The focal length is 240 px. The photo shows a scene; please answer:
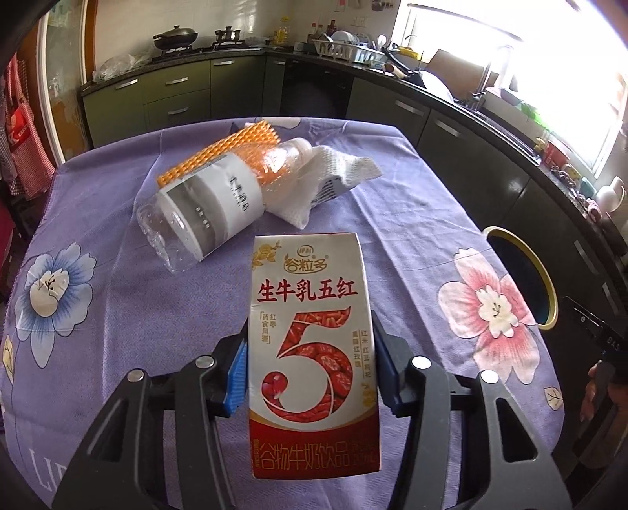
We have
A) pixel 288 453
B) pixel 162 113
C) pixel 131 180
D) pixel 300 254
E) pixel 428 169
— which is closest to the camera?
pixel 288 453

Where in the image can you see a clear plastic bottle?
(204,204)

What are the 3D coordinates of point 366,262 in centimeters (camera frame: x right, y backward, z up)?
(4.8, -21.1, -0.5)

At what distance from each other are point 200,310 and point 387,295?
0.148 m

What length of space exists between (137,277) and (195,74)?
1.640 metres

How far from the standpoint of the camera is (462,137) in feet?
2.015

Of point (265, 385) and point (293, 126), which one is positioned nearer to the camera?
point (265, 385)

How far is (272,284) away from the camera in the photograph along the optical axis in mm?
108

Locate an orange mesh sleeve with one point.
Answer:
[218, 150]

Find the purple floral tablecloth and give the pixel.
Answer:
(98, 334)

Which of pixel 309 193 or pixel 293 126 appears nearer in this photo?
pixel 309 193

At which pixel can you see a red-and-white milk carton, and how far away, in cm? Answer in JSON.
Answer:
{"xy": [312, 345], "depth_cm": 9.2}

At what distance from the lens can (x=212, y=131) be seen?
308mm

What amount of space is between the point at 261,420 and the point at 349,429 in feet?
0.108

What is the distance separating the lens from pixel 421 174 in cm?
34.5

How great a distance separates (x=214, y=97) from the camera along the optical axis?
130.3 cm

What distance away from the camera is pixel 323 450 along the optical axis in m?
0.068

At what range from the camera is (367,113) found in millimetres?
898

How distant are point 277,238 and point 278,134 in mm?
280

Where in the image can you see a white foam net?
(334, 177)

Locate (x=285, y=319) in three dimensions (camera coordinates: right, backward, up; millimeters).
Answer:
(-11, -98, -26)

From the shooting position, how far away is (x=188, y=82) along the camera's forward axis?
110.8 centimetres
